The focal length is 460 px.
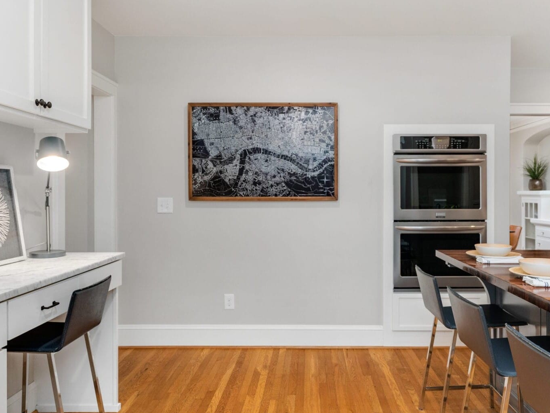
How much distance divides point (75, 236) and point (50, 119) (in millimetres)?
1619

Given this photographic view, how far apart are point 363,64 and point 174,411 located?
284 cm

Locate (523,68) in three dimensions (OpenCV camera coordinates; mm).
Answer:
(2401, -1330, 4450)

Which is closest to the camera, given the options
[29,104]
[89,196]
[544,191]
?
[29,104]

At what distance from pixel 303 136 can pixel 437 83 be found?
1163 mm

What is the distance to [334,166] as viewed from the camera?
366 cm

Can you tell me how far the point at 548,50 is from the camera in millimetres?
3935

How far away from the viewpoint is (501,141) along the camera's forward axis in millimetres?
3687

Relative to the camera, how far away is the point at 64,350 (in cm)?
249

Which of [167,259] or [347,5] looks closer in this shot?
[347,5]

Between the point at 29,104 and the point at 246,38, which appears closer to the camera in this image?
the point at 29,104

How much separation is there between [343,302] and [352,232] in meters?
0.57

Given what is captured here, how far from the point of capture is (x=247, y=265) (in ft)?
12.2

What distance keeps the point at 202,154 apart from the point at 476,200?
220 centimetres

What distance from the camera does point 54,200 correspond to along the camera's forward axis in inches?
114

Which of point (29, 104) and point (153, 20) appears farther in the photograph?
point (153, 20)

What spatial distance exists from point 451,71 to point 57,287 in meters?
3.23

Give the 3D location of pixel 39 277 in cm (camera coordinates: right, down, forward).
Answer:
(-97, 29, 188)

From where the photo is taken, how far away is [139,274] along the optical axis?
12.2 feet

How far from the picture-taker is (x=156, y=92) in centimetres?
369

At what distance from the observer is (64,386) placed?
2.50m

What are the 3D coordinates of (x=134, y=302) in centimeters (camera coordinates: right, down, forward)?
(-113, 77, 372)

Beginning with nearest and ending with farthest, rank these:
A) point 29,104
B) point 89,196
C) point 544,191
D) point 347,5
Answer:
point 29,104 < point 347,5 < point 89,196 < point 544,191
